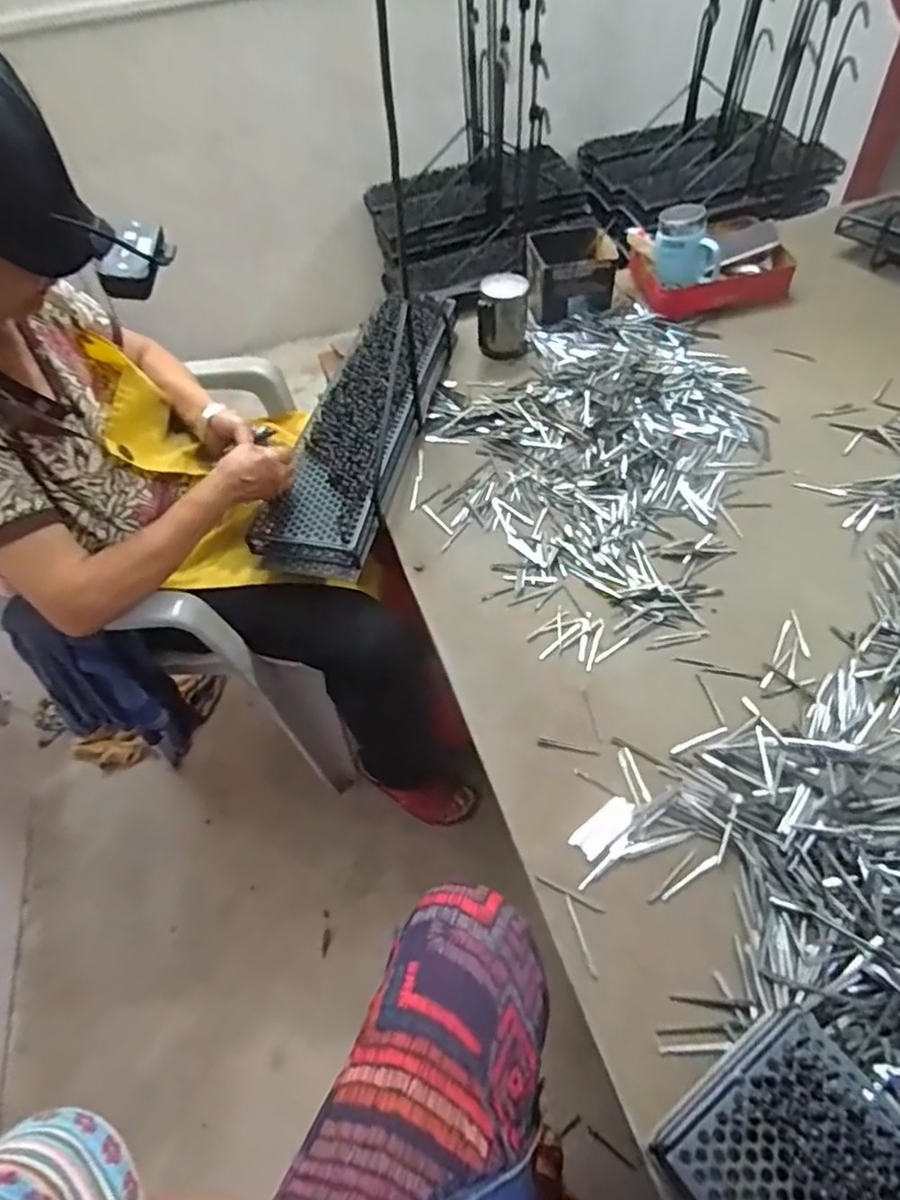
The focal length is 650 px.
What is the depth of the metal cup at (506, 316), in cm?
114.7
